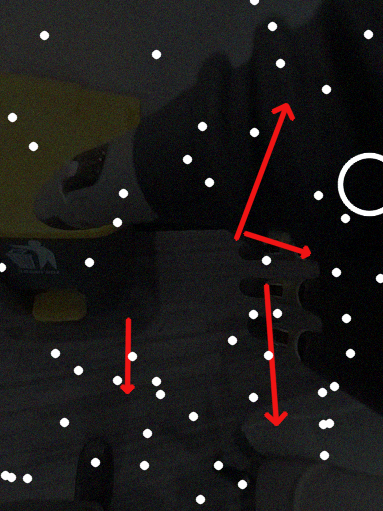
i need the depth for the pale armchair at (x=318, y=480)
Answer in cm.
about 26.4 centimeters
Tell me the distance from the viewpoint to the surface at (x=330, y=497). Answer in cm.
about 25.0 centimeters
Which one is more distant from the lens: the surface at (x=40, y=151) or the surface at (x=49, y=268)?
the surface at (x=49, y=268)
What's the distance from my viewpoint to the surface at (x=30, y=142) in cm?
about 33.8 centimeters
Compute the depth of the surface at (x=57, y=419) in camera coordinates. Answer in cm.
about 51.1 centimeters
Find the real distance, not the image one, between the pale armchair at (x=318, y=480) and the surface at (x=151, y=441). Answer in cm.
about 38.4 centimeters
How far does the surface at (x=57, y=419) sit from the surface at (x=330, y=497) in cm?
about 51.0 centimeters
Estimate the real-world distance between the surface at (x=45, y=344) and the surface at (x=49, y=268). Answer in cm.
about 26.9 centimeters
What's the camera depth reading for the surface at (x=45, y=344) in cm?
about 58.1 centimeters
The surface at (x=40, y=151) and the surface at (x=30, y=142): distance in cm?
about 2.4 centimeters
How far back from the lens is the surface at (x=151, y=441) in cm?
about 53.1 centimeters
